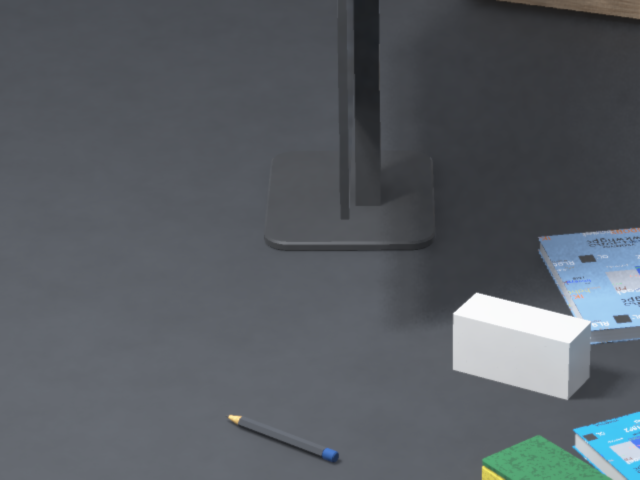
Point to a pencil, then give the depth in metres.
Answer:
(285,438), 2.155 metres

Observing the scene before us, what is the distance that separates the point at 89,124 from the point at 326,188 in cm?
32.5

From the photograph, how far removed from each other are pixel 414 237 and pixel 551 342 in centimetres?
31.9

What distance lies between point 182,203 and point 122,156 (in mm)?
137

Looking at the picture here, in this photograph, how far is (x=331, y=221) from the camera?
252.6 cm

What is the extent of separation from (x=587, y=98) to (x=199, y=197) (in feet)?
1.595

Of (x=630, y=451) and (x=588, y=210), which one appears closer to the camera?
(x=630, y=451)

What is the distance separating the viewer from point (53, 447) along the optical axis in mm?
2163

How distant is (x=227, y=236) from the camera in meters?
2.522

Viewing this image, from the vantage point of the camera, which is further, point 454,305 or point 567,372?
point 454,305

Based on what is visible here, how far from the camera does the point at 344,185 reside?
7.394ft

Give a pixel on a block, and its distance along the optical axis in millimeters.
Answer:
(521,346), 2223 millimeters

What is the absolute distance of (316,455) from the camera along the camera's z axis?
7.021ft

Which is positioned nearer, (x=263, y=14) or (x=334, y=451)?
(x=334, y=451)

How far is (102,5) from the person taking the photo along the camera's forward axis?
3.100 metres

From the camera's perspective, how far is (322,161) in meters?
2.655

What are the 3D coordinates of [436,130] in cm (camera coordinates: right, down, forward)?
(12.6, -11.9, 274.6)

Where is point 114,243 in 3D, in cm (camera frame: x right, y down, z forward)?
(-20.4, 0.3, 251.2)

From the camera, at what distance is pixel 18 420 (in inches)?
86.80
